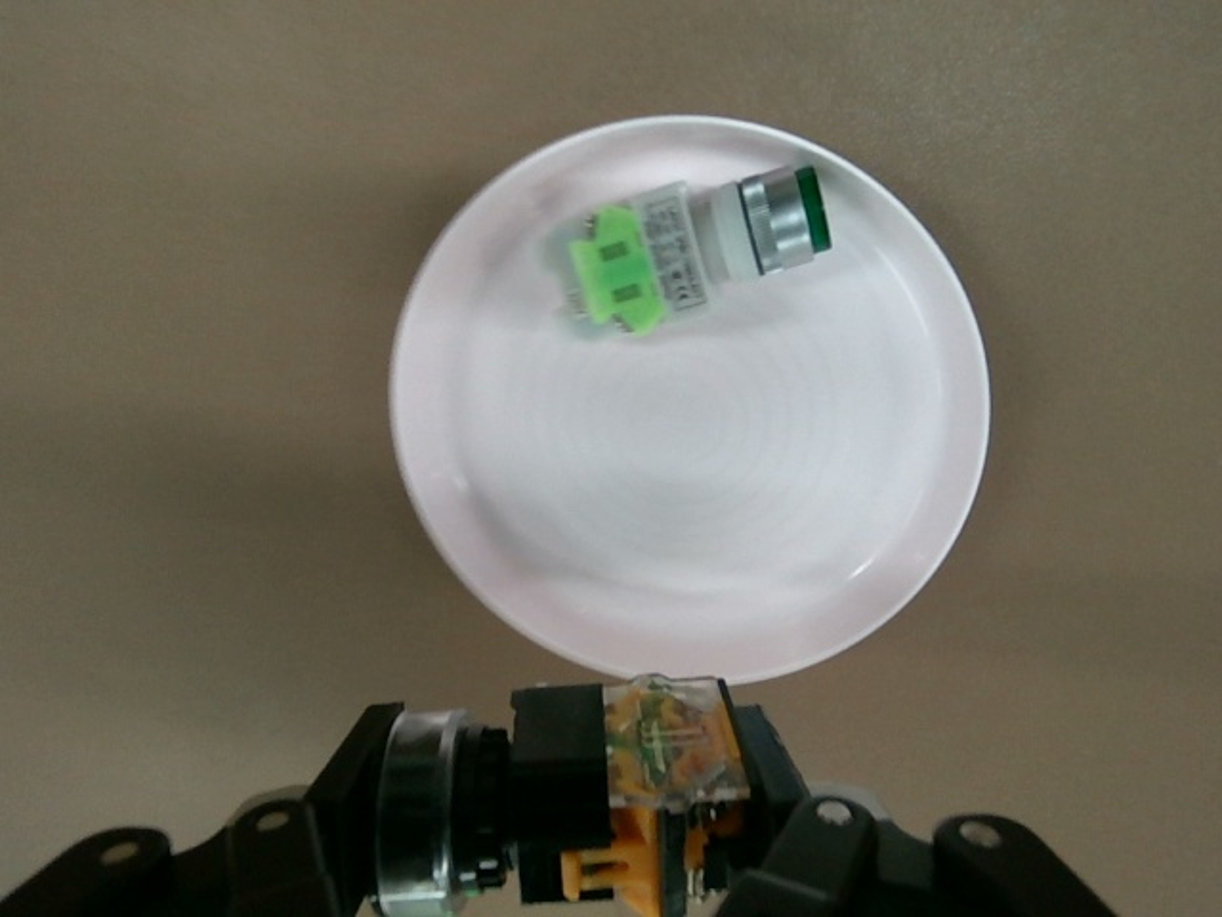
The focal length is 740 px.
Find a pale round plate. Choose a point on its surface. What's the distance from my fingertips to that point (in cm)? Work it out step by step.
Where the fingertips would meet: pixel (566, 730), depth ≈ 16.4 cm
Pale round plate: pixel (715, 495), depth ≈ 25.6 cm
Forward = object depth − fingertip depth = 25.6 − 16.4 = 9.2 cm
Right of the fingertips ≈ 4.5 cm
Down from the fingertips ≈ -4.8 cm
Total distance = √(forward² + right² + down²) = √(9.2² + 4.5² + (-4.8)²) = 11.3 cm
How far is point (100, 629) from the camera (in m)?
0.337
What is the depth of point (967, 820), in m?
0.104
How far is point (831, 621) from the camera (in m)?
0.253
